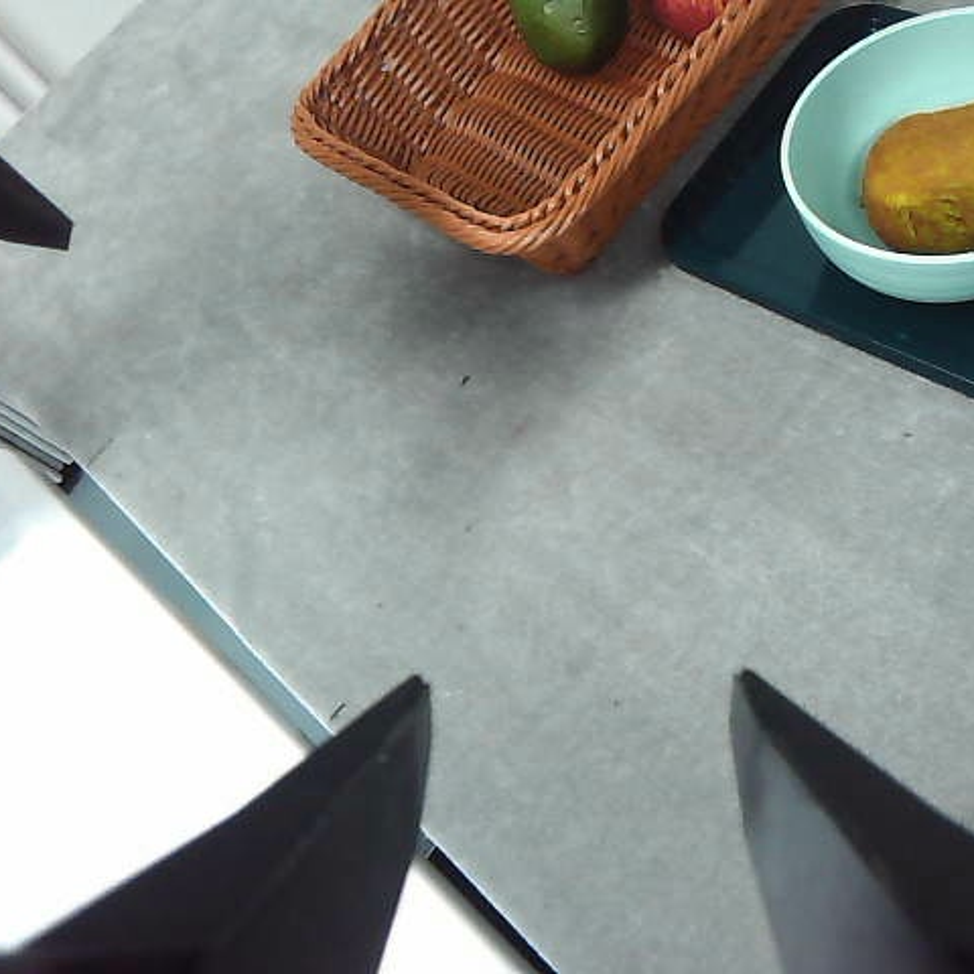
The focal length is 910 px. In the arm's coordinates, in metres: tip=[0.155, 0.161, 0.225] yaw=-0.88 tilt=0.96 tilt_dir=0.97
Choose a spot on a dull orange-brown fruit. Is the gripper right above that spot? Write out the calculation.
Dull orange-brown fruit: at (966, 177)
Going straight down, the gripper lands at: (814, 893)
Gap right in the image ≈ 0.090 m
Gap up in the image ≈ 0.225 m
Image right, in the arm's axes = (cos(yaw), sin(yaw)) = (cos(-0.88), sin(-0.88)) = (0.637, -0.771)
Image up, in the arm's axes = (-sin(yaw), cos(yaw)) = (0.771, 0.637)
Move = gap right × image right + gap up × image up = 0.090 × (0.637, -0.771) + 0.225 × (0.771, 0.637) = (0.231, 0.074) m
Target = tip + move = (0.155, 0.161) + (0.231, 0.074) = (0.386, 0.235) m
Length of the move = √(0.231² + 0.074²) = 0.243 m
Lined up (within 0.02 m)? 0.243 ≥ 0.02, so no
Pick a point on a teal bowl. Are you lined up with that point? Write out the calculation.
Teal bowl: at (946, 274)
Going straight down, the gripper lands at: (814, 893)
Gap right in the image ≈ 0.076 m
Gap up in the image ≈ 0.185 m
Image right, in the arm's axes = (cos(yaw), sin(yaw)) = (cos(-0.88), sin(-0.88)) = (0.637, -0.771)
Image up, in the arm's axes = (-sin(yaw), cos(yaw)) = (0.771, 0.637)
Move = gap right × image right + gap up × image up = 0.076 × (0.637, -0.771) + 0.185 × (0.771, 0.637) = (0.191, 0.059) m
Target = tip + move = (0.155, 0.161) + (0.191, 0.059) = (0.346, 0.220) m
Length of the move = √(0.191² + 0.059²) = 0.200 m
Lined up (within 0.02 m)? 0.200 ≥ 0.02, so no
